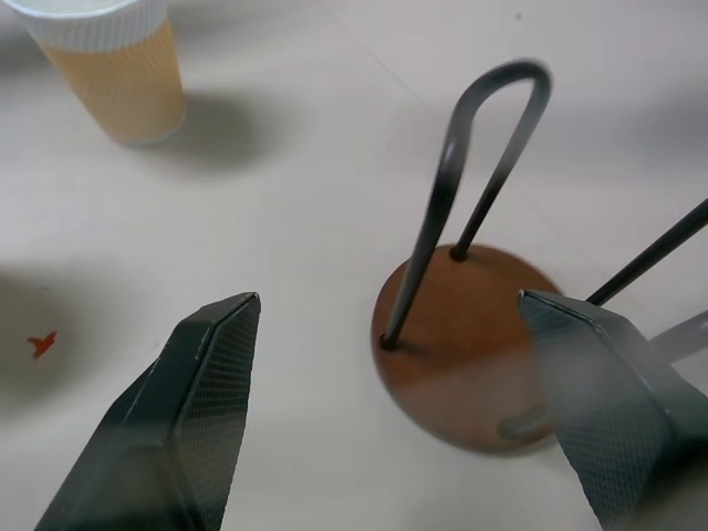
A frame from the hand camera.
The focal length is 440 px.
Taking the disc at (464, 353) as the reference, how far behind it is the surface at (249, 185) in depth, in mm? Just the number. 52
How far do you reckon the disc at (464, 353) is from the surface at (480, 404), in mm? Just the number. 24
Distance from the surface at (31, 273) to the surface at (399, 392), in mm? Just the number. 196
Estimate the camera's range to the surface at (506, 273). Give it in mm. Just the number. 229
Which of the surface at (236, 76) and the surface at (399, 392) is the camera farther from? surface at (236, 76)
